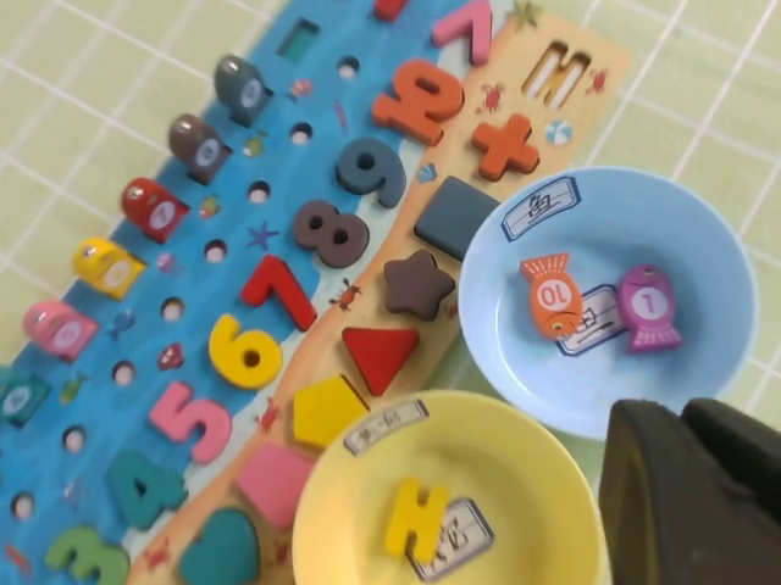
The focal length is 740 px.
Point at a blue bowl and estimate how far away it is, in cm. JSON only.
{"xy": [616, 219], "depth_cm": 33.8}
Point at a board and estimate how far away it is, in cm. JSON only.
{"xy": [106, 408], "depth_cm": 35.0}
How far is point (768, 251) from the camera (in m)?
0.351
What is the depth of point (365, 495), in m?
0.321
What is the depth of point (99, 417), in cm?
34.9
